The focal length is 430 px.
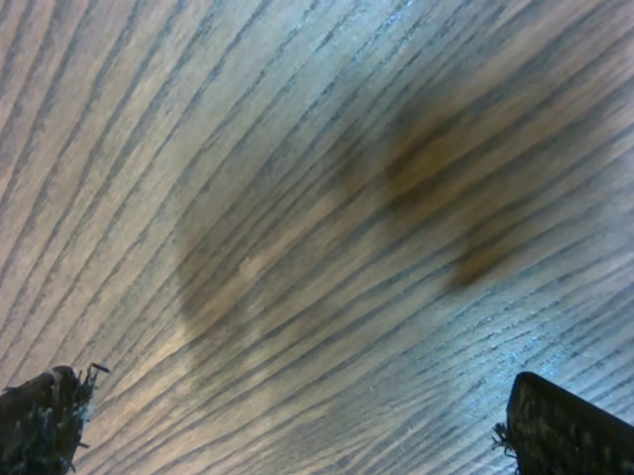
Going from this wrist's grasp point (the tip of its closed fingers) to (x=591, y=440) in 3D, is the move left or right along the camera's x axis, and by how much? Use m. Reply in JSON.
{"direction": "right", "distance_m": 0.049}

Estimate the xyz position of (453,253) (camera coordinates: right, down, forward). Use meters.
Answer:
(0.038, 0.005, 0.121)

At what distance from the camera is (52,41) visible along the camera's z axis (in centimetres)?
12.4

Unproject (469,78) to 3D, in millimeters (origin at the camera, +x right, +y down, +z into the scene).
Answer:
(38, -39, 107)

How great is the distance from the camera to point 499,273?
12.0 centimetres

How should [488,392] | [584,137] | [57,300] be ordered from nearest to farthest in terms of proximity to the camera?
1. [584,137]
2. [488,392]
3. [57,300]

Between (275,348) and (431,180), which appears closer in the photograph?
(431,180)

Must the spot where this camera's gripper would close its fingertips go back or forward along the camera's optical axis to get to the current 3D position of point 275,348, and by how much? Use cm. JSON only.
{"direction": "forward", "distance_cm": 4.7}

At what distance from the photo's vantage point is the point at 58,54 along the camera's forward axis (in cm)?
12.5

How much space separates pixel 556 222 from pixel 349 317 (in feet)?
0.207

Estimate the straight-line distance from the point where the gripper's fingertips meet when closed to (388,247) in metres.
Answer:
0.049

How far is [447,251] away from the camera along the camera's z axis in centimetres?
12.1

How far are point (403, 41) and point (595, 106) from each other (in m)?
0.048

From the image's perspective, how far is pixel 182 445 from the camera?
164 millimetres

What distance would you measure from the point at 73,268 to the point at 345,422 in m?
0.109

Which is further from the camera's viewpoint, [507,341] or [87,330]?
[87,330]

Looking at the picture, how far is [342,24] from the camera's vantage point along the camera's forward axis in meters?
0.108

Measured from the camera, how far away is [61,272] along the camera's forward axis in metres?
0.150

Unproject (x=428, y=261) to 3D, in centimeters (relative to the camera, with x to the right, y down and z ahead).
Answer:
(3.2, 0.7, 12.3)

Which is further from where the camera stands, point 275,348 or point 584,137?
point 275,348

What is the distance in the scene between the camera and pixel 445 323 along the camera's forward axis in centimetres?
12.8

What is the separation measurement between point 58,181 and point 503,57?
0.451ft

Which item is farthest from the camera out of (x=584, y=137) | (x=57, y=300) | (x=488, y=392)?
(x=57, y=300)

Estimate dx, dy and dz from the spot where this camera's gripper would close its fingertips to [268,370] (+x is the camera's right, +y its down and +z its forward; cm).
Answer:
(-1.3, 1.1, 5.0)

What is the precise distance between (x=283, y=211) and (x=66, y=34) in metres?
0.083

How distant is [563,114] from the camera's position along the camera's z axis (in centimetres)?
10.5
